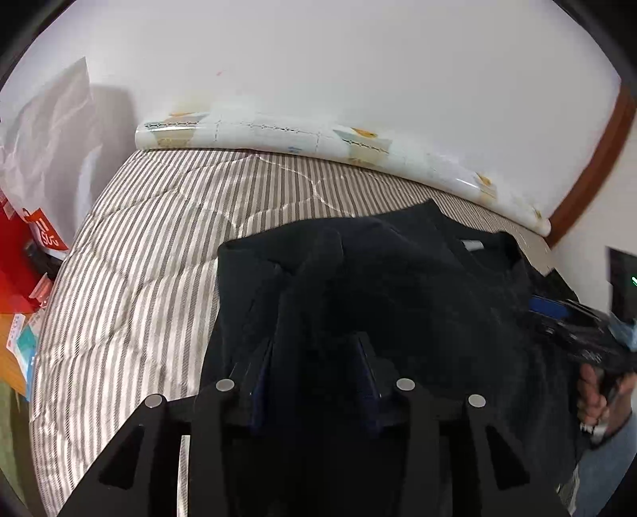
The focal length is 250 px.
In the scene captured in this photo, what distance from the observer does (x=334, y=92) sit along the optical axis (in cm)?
25.6

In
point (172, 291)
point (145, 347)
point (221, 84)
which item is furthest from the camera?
point (221, 84)

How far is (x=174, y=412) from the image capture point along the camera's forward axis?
0.065 m

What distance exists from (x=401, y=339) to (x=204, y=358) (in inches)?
5.23

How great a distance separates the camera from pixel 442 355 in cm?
16.0

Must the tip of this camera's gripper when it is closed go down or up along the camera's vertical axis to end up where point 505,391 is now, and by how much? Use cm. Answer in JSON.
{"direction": "down", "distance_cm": 6.9}

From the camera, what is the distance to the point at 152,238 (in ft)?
0.571

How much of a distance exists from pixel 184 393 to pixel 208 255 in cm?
10.5

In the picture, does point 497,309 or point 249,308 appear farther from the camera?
point 497,309

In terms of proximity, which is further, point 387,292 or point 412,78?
point 412,78

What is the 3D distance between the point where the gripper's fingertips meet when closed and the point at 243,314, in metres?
0.042

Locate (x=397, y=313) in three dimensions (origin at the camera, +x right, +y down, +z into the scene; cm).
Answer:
(6.0, 2.8, 17.0)

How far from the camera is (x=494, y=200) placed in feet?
1.143

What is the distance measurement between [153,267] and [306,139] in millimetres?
219

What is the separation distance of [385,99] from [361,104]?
0.036 m

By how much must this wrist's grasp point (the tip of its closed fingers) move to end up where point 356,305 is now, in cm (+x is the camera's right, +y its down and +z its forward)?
(2.8, -1.5, 3.2)

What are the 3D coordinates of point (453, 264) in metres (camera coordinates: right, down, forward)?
(0.139, -0.011, 0.218)

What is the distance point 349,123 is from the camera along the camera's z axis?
290mm

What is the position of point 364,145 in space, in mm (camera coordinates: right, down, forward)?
(63, -165, 276)

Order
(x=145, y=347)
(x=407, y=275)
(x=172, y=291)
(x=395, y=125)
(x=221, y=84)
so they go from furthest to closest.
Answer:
(x=395, y=125), (x=221, y=84), (x=407, y=275), (x=172, y=291), (x=145, y=347)

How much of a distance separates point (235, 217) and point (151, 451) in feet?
0.642

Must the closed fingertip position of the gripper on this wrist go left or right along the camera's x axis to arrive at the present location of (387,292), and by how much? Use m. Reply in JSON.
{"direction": "right", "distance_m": 0.054}

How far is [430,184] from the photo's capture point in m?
0.327

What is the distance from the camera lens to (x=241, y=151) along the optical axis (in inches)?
10.60

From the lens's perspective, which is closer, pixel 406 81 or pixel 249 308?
pixel 249 308

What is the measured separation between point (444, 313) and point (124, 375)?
242mm

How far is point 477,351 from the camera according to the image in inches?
6.61
